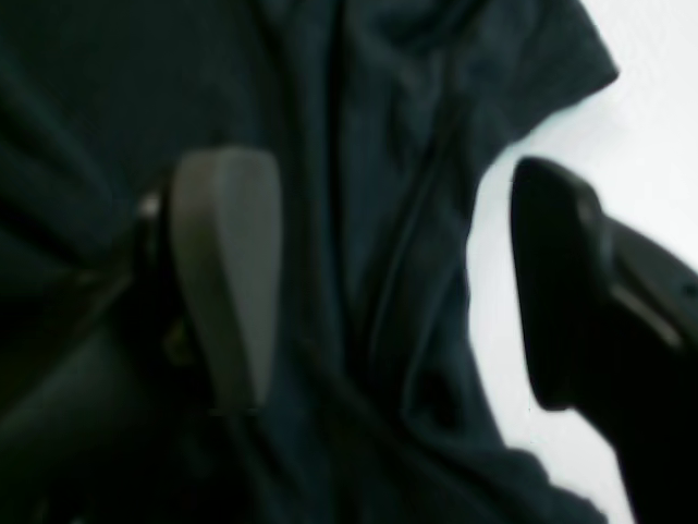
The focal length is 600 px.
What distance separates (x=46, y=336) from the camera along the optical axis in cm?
7.3

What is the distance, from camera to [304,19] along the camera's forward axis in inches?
8.01

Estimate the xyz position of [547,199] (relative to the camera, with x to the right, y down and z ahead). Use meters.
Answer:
(0.031, -0.010, 0.091)

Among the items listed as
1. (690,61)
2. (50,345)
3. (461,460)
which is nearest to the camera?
(50,345)

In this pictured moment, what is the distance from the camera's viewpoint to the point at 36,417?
6.5 cm

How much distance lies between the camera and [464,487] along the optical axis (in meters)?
0.151

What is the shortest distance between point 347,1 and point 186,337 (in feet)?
0.509

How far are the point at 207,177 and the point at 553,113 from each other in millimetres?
150

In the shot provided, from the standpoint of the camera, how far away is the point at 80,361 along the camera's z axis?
71 millimetres

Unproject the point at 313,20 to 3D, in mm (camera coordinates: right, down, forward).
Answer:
(-12, -83, 204)

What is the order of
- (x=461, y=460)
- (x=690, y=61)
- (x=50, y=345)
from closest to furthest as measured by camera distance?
(x=50, y=345), (x=461, y=460), (x=690, y=61)

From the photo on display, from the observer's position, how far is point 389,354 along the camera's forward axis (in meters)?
0.172

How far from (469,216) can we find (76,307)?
131 mm

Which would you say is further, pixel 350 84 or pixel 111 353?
pixel 350 84

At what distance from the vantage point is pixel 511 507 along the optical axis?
14.8 cm

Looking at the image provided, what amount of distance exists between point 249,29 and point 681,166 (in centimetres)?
15.6

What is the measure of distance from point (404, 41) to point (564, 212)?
13.6 centimetres

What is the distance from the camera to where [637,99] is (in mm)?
205

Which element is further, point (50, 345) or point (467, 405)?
point (467, 405)

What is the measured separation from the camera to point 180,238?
8.0cm

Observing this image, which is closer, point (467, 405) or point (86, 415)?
point (86, 415)

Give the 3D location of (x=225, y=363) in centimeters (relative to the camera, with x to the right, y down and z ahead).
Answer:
(-1.8, 1.5, 8.9)
